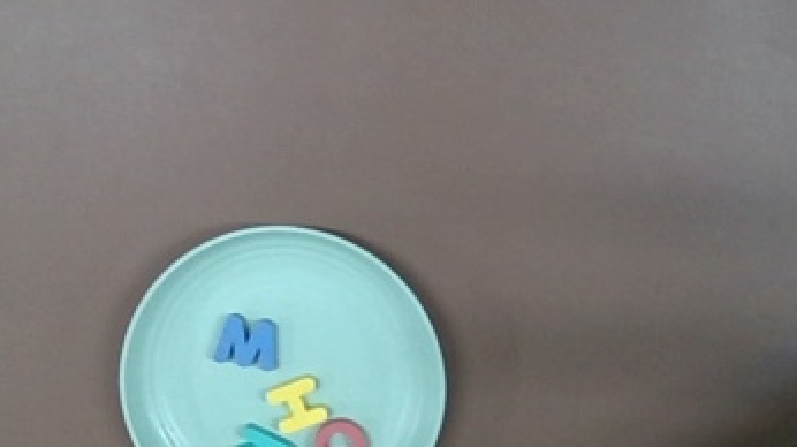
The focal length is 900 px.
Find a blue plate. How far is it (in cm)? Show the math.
Position in the image: (353, 330)
Opposite edges: (120, 383), (443, 383)
Size in pixels = 443 − 120 = 323 px
Actual size ≈ 19.8 cm
Depth = focal length × actual size / size in pixels = 900 × 19.8 / 323 = 55.2 cm
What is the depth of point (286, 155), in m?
0.55
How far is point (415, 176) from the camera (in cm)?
54.8
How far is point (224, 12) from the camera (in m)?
0.54
